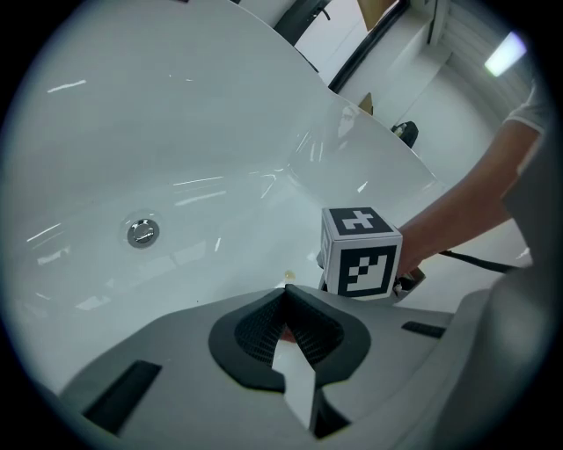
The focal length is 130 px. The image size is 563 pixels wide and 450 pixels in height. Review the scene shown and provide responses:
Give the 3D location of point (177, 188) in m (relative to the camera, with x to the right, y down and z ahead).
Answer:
(-0.264, -0.087, 0.278)

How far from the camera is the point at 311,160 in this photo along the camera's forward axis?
1.759ft

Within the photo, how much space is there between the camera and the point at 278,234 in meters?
0.353

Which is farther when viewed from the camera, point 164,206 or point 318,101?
point 318,101

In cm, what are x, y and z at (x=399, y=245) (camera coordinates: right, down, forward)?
(9.7, 1.9, 8.8)

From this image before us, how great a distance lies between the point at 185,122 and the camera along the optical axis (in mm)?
205

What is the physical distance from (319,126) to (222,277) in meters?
0.653

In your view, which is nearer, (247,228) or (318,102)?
(247,228)

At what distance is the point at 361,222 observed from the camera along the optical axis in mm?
111

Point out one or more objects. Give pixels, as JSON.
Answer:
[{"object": "drain", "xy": [142, 232]}]

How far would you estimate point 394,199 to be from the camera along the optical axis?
1.440ft

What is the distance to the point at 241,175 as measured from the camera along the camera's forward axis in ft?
1.384

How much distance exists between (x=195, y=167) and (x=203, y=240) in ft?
0.637

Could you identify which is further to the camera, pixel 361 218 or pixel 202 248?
pixel 202 248

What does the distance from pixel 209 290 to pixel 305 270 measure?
0.221 m

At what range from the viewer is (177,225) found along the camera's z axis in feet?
0.784

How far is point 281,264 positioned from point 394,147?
2.032ft

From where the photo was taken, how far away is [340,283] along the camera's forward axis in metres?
0.106
